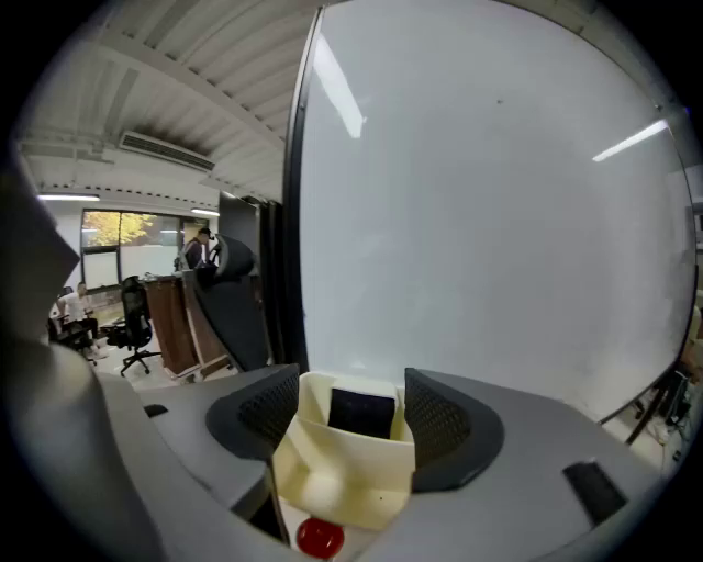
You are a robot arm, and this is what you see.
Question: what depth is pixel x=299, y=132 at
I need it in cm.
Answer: 12.4 cm

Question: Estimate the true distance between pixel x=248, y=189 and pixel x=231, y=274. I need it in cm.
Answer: 447.8 cm

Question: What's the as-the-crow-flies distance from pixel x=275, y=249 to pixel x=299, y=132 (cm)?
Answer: 11.7 cm

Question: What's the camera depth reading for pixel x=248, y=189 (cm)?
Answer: 368.2 cm

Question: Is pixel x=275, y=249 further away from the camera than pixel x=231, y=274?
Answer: no

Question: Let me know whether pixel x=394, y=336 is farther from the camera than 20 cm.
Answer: no

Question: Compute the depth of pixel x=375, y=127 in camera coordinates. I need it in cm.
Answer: 11.1 cm

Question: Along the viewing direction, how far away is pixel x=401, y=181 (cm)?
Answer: 11.4 cm

